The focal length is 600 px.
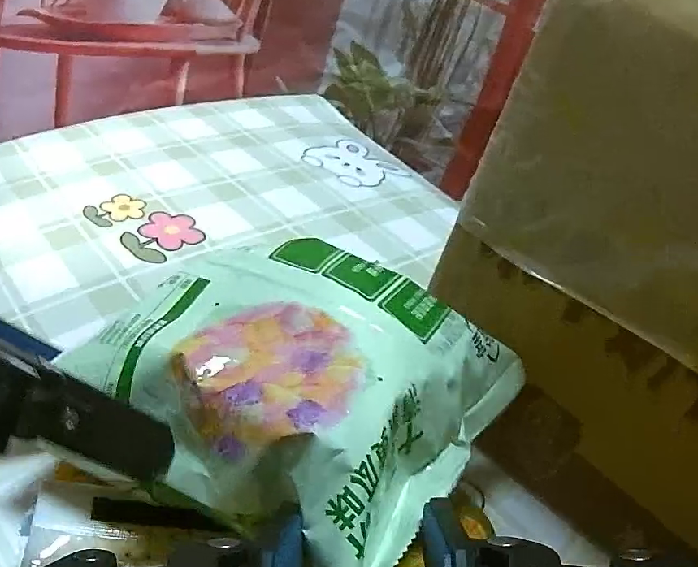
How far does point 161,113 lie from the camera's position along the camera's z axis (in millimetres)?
517

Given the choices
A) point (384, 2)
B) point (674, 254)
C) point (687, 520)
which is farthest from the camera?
point (384, 2)

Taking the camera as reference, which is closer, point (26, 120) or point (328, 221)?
point (328, 221)

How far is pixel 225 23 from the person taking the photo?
865 millimetres

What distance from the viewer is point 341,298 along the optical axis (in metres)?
0.19

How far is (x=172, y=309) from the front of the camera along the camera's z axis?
7.01 inches

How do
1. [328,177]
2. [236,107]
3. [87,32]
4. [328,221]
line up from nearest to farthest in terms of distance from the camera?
1. [328,221]
2. [328,177]
3. [236,107]
4. [87,32]

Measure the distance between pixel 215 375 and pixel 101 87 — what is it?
854 mm

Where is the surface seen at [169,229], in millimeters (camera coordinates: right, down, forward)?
(-116, -37, 380)

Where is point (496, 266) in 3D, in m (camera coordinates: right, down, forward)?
(0.064, -0.008, 0.259)

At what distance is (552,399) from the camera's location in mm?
259

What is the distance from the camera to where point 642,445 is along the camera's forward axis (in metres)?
0.23

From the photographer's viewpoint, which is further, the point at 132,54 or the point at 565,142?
the point at 132,54

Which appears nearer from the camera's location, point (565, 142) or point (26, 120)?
point (565, 142)

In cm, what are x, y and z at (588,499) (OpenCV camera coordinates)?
(11.6, 10.2, 26.1)

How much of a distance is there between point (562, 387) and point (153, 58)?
2.726 ft

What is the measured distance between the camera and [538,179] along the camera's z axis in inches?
9.17

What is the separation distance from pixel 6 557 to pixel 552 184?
26.3 cm

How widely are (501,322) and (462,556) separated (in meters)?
0.18

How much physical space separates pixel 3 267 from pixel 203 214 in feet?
0.46

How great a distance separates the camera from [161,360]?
0.559ft

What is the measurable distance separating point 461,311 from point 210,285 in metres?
0.14

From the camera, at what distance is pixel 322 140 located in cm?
54.3
